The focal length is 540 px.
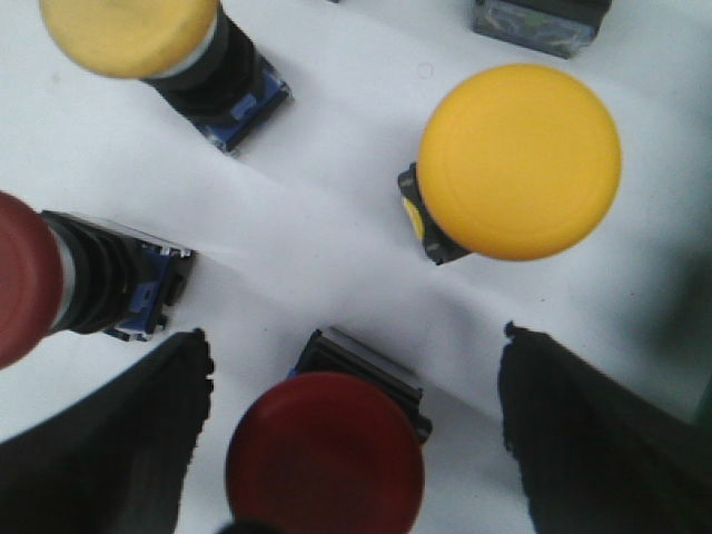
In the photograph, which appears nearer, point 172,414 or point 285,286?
point 172,414

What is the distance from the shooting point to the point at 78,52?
112mm

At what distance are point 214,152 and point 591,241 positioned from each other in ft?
0.418

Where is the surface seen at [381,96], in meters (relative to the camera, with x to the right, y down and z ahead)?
(0.008, -0.049, 0.183)

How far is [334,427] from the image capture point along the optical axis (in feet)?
0.342

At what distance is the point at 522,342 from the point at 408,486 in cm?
3.7

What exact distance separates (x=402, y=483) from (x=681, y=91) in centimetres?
15.3

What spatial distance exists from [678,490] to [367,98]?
0.145 meters

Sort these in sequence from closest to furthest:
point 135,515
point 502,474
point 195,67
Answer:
point 135,515 → point 195,67 → point 502,474

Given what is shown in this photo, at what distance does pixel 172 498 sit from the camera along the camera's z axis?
0.329ft

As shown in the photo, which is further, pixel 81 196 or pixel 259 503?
pixel 81 196

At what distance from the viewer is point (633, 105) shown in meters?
0.177

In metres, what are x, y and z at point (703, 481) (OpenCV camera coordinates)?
(0.039, 0.027, 0.062)

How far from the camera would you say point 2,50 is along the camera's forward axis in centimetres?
19.2

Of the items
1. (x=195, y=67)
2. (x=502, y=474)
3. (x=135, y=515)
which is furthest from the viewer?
(x=502, y=474)

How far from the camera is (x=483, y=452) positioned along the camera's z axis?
17.4 centimetres

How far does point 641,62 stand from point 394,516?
15.8 centimetres

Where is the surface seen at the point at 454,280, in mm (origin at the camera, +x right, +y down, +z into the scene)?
(32, 13, 178)

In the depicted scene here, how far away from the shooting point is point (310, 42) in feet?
0.607

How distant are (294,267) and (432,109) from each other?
7.0 cm

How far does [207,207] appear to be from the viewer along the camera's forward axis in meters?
0.184

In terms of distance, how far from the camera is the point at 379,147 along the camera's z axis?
7.15 inches

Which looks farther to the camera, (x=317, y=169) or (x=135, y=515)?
(x=317, y=169)
